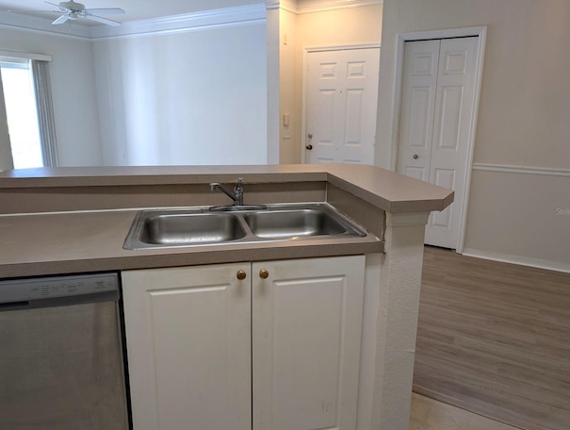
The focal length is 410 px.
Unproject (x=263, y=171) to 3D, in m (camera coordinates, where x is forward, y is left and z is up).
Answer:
(2.00, 0.11, 0.21)

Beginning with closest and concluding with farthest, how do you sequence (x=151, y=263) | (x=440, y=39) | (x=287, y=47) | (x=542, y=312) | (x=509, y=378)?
(x=151, y=263) < (x=509, y=378) < (x=542, y=312) < (x=440, y=39) < (x=287, y=47)

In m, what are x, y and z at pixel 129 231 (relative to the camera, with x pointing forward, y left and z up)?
(1.56, 0.59, -0.06)

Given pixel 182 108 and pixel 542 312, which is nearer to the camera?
pixel 542 312

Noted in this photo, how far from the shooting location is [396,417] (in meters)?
1.62

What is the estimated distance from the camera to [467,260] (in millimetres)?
3783

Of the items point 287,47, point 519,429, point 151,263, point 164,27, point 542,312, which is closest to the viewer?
point 151,263

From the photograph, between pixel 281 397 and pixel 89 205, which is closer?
pixel 281 397

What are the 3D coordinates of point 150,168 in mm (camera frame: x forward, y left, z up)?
(2071, 681, 236)

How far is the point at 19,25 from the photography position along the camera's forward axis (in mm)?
5731

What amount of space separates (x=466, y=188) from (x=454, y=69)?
1102 millimetres

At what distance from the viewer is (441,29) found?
367 cm

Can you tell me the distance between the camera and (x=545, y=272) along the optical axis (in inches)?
138

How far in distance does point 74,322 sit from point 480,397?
6.05 feet

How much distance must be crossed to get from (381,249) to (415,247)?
13 cm

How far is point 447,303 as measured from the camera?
294cm

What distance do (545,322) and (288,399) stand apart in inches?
80.8

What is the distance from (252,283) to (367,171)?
895 mm

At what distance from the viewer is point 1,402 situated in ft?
4.24

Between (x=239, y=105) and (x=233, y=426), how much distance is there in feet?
15.1

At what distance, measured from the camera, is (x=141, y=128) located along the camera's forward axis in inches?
259

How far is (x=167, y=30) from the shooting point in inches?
232

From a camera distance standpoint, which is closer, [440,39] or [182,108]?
[440,39]
